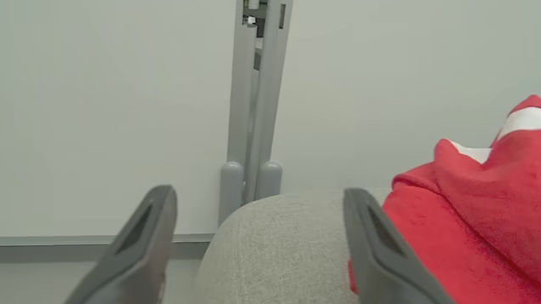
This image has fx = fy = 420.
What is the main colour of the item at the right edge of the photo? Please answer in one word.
Red
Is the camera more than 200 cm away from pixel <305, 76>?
No.
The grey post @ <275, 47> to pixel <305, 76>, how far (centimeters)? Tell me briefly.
Roughly 6.6 cm.
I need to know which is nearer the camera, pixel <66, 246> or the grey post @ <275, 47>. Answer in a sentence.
The nearer one is the grey post @ <275, 47>.
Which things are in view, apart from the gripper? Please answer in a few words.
Bunched cloth, a rounded upholstered surface, metal posts and pale panels.
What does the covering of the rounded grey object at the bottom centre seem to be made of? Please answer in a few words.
Woven fabric.
